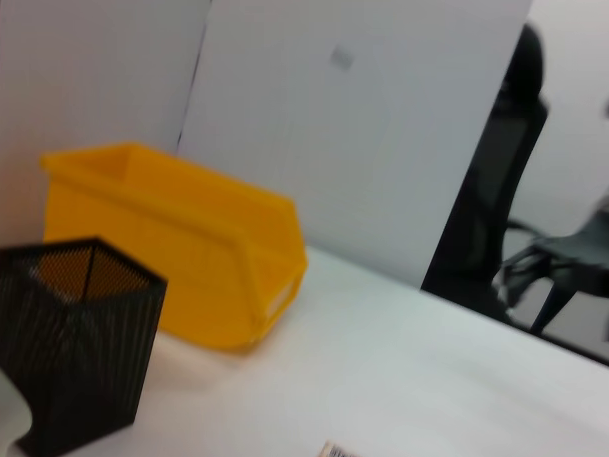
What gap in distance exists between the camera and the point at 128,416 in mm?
399

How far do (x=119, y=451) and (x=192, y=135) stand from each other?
1.886 feet

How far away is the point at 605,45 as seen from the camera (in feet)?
7.664

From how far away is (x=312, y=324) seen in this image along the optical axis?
2.057 feet

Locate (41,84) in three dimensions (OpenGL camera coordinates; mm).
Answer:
(-235, 129, -550)

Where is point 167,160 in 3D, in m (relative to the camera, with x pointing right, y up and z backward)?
(-0.138, 0.069, -0.614)

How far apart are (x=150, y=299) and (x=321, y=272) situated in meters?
0.423

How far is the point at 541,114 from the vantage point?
1.754 m

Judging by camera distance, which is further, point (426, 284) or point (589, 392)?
point (426, 284)

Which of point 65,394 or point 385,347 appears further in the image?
point 385,347

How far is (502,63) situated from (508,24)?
4.6 cm

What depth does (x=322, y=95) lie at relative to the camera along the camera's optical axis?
82.8 cm

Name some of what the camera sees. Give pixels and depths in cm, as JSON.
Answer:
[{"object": "trash can", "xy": [180, 254], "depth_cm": 49.3}]

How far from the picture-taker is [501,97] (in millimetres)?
1766

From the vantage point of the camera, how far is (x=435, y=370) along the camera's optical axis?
24.02 inches

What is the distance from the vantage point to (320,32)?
81.1 centimetres

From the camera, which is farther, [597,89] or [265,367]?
[597,89]

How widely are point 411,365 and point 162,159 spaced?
1.061ft
